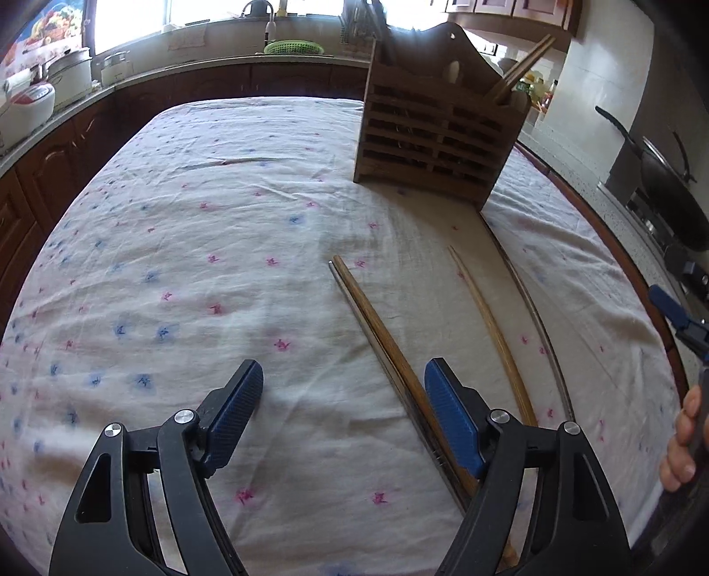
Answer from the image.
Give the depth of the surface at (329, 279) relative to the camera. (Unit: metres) 0.164
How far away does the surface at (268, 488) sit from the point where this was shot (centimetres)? 8.9
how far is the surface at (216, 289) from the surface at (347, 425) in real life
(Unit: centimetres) 10.3
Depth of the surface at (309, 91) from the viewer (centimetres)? 98.6
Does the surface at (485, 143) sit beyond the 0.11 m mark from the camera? yep
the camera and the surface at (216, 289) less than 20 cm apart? yep
